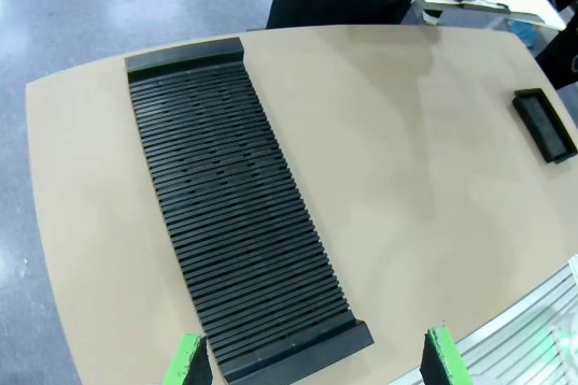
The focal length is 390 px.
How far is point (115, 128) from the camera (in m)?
0.476
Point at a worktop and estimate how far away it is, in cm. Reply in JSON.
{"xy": [426, 184], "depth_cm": 62.3}
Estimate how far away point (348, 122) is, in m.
0.610
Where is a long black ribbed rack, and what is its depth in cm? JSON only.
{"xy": [233, 204], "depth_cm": 47.8}
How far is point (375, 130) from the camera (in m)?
0.623
